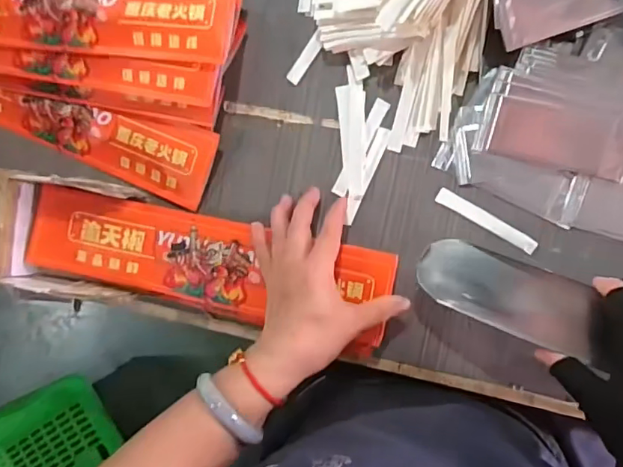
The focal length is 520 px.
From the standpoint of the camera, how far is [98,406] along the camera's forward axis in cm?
122.0

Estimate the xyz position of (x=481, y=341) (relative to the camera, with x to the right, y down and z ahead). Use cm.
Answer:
(14.7, 9.3, 43.8)

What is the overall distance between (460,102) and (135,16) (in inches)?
11.60

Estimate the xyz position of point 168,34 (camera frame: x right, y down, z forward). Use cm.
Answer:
(-12.4, -17.3, 45.5)

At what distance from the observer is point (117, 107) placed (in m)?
0.493

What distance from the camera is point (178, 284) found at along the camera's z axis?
0.479 meters

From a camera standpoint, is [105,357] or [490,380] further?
[105,357]

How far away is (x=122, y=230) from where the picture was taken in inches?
19.23

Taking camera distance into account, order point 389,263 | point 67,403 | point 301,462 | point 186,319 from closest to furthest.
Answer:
point 301,462, point 389,263, point 186,319, point 67,403

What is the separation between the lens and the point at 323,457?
1.011 ft

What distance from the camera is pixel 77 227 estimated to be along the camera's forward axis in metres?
0.497

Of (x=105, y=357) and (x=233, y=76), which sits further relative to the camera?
(x=105, y=357)

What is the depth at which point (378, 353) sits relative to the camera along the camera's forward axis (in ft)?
1.489

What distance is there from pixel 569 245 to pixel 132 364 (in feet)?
3.549

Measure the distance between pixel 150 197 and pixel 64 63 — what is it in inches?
5.63

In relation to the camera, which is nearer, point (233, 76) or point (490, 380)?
point (490, 380)

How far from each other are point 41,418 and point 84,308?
0.942 ft

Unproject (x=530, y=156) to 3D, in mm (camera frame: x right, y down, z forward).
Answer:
(183, -65, 421)

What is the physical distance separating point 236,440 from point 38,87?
1.238 ft

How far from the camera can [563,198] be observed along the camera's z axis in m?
0.419

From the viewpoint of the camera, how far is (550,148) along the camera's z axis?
1.363 feet

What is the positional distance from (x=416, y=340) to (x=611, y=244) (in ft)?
0.593

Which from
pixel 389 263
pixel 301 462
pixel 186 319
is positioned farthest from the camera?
pixel 186 319
